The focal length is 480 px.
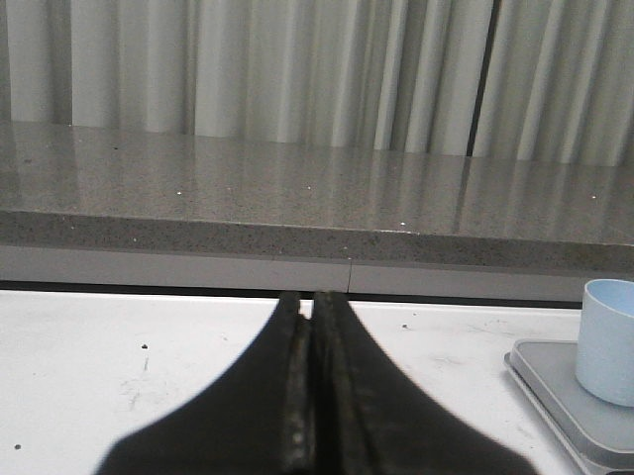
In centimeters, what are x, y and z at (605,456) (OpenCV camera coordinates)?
(20.5, 17.2, 34.7)

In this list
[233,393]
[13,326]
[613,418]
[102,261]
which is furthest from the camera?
[102,261]

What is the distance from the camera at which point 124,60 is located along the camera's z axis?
1.100 m

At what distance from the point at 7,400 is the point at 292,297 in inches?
15.14

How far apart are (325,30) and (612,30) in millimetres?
701

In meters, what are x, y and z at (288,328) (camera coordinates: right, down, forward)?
(-0.006, 0.023, 0.100)

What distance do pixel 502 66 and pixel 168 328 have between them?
1010 mm

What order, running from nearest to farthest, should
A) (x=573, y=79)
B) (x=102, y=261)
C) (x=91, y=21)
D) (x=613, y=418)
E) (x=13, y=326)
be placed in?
(x=613, y=418) → (x=13, y=326) → (x=102, y=261) → (x=91, y=21) → (x=573, y=79)

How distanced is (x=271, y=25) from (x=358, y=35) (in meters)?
0.196

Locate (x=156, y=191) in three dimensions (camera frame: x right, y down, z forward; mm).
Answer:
(-220, -33, 663)

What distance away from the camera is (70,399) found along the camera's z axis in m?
0.399

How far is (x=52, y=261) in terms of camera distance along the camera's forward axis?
568mm

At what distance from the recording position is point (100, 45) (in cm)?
106.0

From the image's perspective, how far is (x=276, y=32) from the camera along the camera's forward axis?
1103 mm

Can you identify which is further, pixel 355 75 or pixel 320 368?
pixel 355 75

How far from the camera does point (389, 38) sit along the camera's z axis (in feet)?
3.695

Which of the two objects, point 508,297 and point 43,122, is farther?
point 43,122

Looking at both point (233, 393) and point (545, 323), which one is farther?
point (545, 323)

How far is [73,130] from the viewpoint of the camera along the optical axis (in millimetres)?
1054

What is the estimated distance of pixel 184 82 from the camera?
114.7cm

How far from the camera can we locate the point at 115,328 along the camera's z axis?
1.664ft

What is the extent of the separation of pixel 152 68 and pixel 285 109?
30.9 cm

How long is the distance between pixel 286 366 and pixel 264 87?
1134 millimetres
